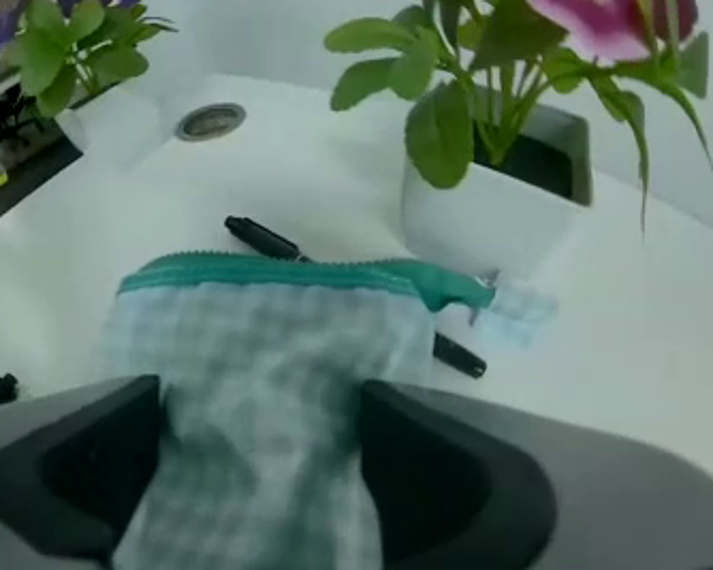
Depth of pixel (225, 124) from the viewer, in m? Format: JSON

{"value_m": 0.23}

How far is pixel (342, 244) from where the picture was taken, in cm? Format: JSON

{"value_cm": 17}

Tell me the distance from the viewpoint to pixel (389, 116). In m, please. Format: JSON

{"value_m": 0.24}

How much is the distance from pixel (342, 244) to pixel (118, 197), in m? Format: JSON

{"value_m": 0.17}

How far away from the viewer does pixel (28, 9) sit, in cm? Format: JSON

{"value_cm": 8}

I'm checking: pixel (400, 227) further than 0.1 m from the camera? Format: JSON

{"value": true}

